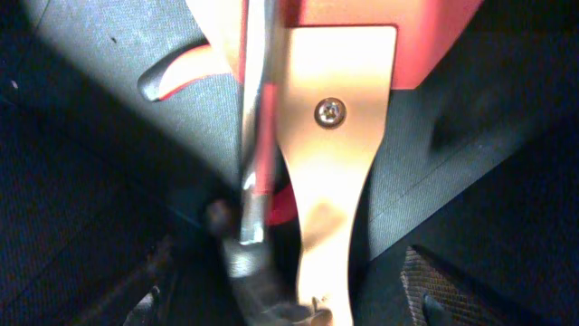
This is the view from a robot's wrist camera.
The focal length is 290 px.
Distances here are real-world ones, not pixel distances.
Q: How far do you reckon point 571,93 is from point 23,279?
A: Around 199 millimetres
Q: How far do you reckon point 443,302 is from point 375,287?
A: Around 74 millimetres
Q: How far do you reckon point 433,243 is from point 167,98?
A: Around 130 millimetres
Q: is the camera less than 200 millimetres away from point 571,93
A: Yes
